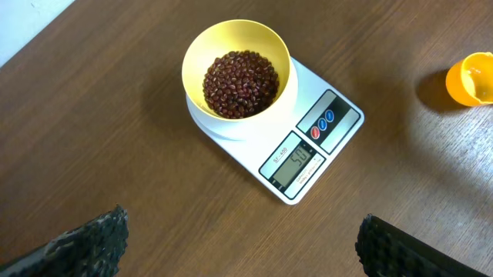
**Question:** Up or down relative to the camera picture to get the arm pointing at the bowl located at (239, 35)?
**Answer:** Up

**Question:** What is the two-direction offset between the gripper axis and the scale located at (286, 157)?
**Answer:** Right 5.0 cm, then down 8.4 cm

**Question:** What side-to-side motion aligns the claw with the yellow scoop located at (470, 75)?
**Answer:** Right 28.8 cm

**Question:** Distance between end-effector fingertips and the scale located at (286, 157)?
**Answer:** 22.0 cm

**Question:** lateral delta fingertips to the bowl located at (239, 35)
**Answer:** Left 0.9 cm

